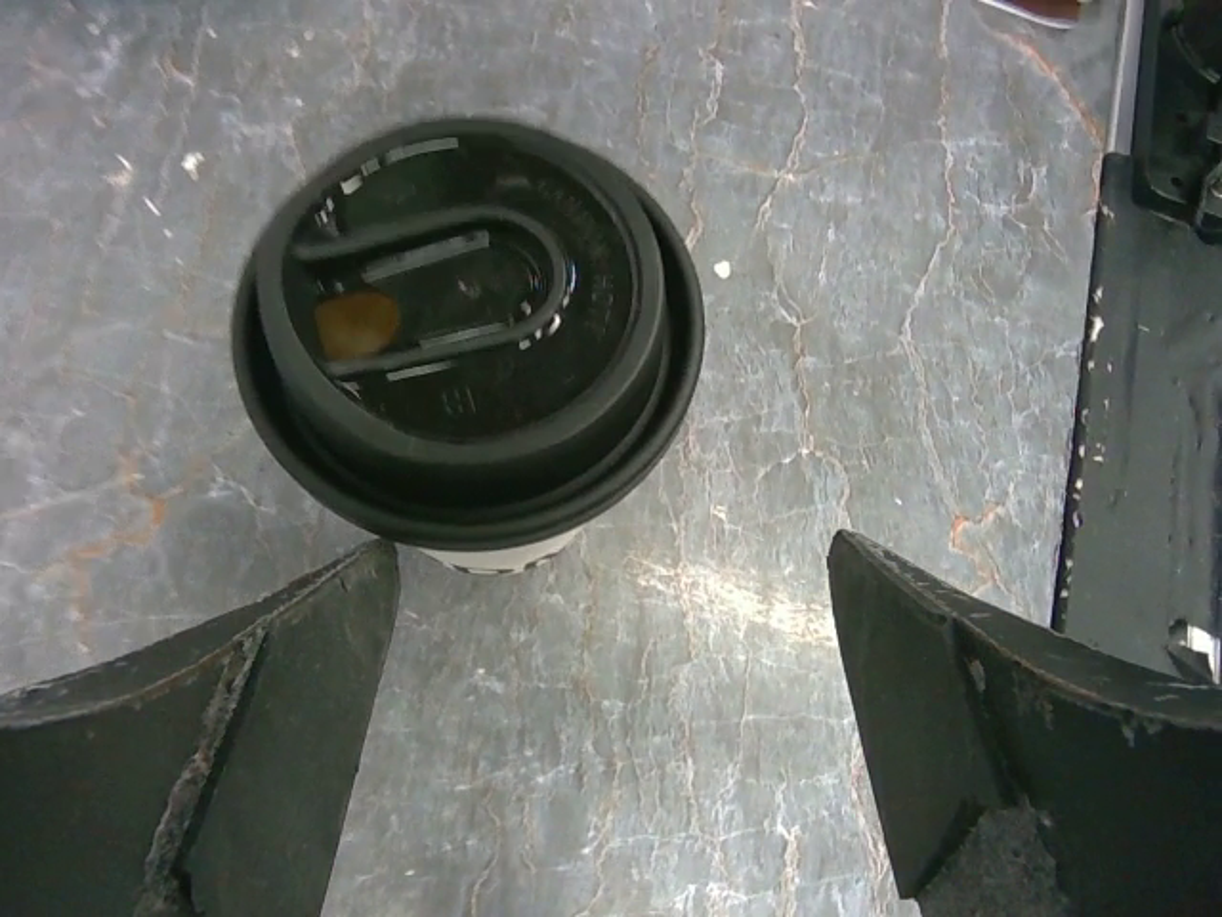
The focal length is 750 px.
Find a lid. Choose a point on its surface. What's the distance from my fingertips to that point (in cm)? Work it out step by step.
Where the fingertips would meet: at (613, 555), depth ≈ 14.9 cm
Lid: at (461, 281), depth ≈ 13.5 cm
Ahead = object depth − fingertip depth = 13.5 − 14.9 = -1.4 cm
Right of the fingertips ≈ -2.7 cm
Down from the fingertips ≈ -5.1 cm
Total distance = √(ahead² + right² + down²) = √((-1.4)² + (-2.7)² + (-5.1)²) = 5.9 cm
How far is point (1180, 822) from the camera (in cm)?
5.7
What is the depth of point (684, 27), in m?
0.33
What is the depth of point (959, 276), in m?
0.31
